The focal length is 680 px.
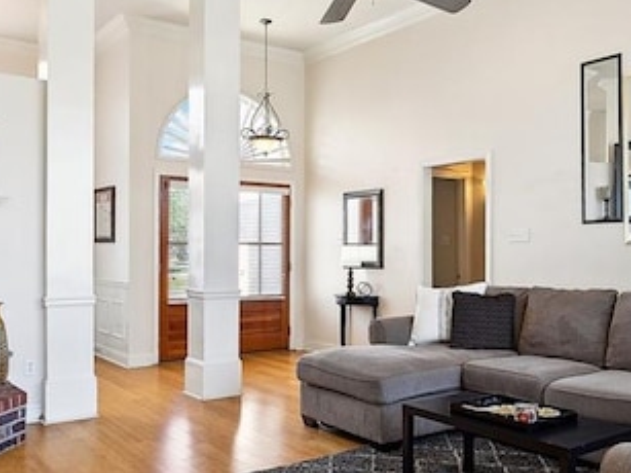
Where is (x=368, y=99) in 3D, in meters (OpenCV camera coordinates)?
(0.59, -1.46, 7.37)

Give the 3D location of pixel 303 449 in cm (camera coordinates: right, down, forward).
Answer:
(-7, 129, 414)

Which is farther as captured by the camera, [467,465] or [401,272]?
[401,272]

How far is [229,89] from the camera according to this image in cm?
579

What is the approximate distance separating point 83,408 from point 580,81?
439cm

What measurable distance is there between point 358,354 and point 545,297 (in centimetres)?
144

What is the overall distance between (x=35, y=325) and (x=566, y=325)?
12.1ft

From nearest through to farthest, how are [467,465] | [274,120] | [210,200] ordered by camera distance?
[467,465], [210,200], [274,120]

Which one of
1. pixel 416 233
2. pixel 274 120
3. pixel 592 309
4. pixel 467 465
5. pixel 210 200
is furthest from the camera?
pixel 274 120

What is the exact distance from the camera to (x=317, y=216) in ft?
26.7

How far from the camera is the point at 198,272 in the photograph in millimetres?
5707

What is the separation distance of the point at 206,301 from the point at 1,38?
444cm

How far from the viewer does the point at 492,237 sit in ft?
19.0

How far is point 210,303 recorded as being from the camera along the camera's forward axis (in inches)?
222

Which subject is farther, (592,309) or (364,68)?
(364,68)

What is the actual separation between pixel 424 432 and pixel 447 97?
11.0ft

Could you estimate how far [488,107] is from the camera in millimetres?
5898

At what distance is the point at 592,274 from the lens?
4.94 metres

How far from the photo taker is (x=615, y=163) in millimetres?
4834

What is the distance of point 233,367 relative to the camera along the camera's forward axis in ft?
18.8

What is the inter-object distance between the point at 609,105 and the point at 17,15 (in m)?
5.75

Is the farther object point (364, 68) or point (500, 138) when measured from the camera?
point (364, 68)

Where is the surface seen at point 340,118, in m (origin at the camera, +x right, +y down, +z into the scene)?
(0.30, -1.33, 7.81)
